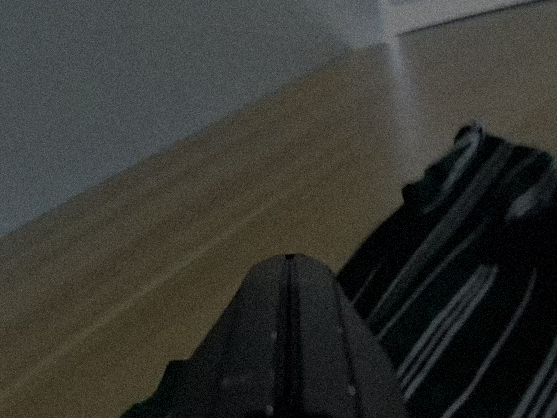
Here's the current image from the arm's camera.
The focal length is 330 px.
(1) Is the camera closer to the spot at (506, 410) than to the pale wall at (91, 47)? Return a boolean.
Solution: true
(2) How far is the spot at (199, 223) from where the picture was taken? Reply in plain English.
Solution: Depth: 33.3 cm.
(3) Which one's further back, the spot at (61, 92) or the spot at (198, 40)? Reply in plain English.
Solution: The spot at (198, 40), it's more distant.
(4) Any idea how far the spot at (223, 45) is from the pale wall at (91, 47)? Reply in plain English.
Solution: Estimated: 21.8 cm.
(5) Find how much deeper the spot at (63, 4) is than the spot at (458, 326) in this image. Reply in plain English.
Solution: The spot at (63, 4) is 38.5 cm farther back.
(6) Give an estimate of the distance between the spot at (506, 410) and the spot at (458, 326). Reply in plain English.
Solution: Just about 3.3 cm.
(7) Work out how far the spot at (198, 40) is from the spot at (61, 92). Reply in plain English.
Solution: I get 24.1 cm.
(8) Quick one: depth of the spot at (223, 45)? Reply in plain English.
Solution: Depth: 63.7 cm.
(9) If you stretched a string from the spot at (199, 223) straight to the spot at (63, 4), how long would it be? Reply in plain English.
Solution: Around 44.1 cm.
